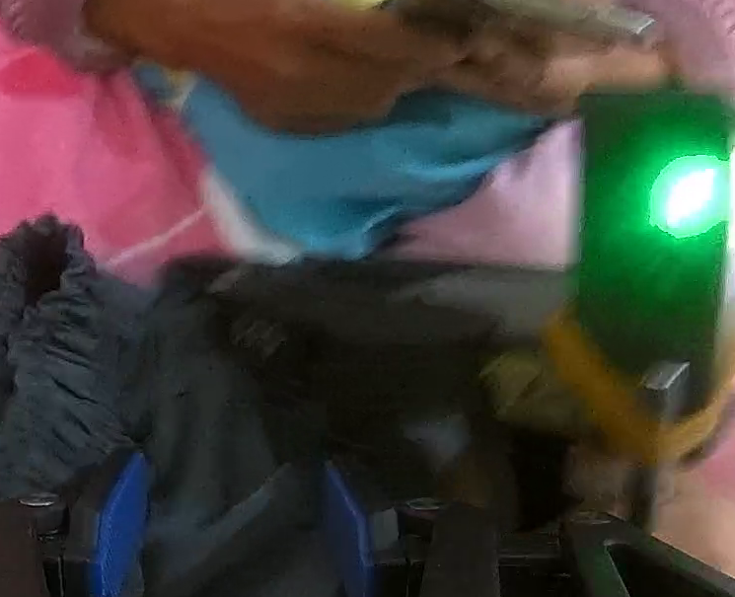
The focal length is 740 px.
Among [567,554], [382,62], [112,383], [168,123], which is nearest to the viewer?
[567,554]

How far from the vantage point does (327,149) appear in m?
0.306

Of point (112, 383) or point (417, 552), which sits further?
point (112, 383)

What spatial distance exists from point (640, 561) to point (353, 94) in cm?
23.0

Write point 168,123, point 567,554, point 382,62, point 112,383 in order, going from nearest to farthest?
point 567,554 → point 112,383 → point 382,62 → point 168,123

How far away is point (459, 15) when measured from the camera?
23.4 centimetres

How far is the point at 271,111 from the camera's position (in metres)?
0.296

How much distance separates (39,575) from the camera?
75 millimetres

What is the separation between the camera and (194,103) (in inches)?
12.62

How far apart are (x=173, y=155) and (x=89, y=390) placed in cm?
18.7

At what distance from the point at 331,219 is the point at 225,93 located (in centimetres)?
7.3

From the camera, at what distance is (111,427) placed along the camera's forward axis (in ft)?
0.448

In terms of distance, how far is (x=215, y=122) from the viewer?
0.315m

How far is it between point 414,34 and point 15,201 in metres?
0.149

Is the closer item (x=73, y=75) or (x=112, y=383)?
(x=112, y=383)

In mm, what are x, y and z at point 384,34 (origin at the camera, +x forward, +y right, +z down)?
(258, 8, -96)

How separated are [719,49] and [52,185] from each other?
0.347m

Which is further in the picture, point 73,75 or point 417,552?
point 73,75

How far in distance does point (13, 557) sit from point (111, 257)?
0.158 metres

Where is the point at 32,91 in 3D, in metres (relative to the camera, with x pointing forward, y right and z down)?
(0.269, -0.133, -0.085)

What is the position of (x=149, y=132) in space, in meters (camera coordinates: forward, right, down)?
(0.302, -0.092, -0.071)

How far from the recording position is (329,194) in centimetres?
31.4

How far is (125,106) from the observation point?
30.6cm
